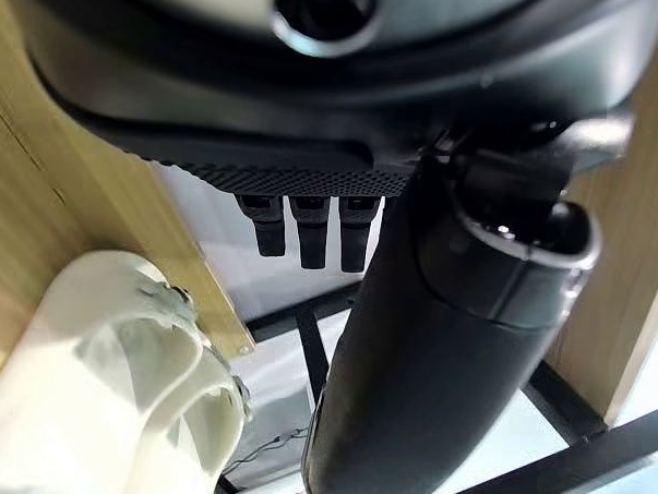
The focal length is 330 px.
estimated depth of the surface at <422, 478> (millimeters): 86
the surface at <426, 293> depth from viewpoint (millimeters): 65
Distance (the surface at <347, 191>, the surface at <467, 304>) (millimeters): 41
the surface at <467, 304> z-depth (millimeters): 63
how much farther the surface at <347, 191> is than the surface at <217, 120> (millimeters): 25
